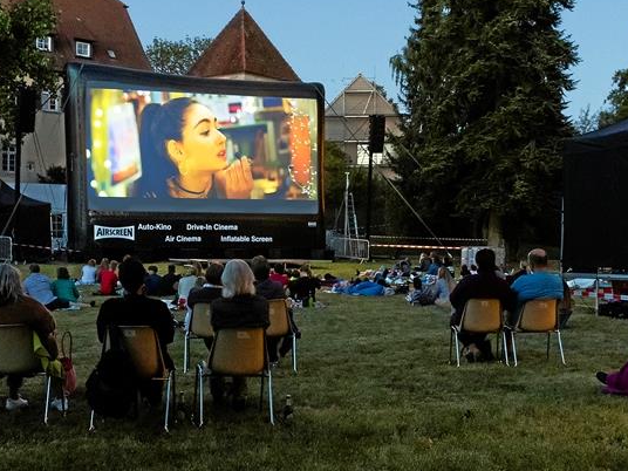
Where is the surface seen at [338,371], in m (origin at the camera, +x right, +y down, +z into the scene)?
(0.23, 1.30, 7.89)

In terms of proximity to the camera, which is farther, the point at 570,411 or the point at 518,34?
the point at 518,34

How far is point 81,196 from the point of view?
16.6 m

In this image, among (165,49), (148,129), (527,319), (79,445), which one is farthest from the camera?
(165,49)

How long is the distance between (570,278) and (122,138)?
921 centimetres

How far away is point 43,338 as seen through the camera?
5572 mm

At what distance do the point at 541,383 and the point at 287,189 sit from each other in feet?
38.1

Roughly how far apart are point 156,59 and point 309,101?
45460mm

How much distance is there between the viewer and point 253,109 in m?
18.2

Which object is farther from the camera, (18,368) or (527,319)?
(527,319)

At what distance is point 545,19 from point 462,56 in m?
3.28

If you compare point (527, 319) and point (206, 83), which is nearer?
point (527, 319)

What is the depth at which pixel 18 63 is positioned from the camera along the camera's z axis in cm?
2920

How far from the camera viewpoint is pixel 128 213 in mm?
16856

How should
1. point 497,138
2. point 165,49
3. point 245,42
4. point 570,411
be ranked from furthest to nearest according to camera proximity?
point 165,49
point 245,42
point 497,138
point 570,411

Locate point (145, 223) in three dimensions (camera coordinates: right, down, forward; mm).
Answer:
(-3438, -247, 16999)

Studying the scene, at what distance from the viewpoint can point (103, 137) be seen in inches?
661

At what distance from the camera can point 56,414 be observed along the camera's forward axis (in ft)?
19.6

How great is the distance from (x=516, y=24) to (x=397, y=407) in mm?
25046

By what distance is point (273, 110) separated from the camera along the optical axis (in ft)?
60.4

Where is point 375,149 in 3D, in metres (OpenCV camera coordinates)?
(1.71, -2.40, 23.47)

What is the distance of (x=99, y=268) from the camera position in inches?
655

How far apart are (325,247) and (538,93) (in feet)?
44.4
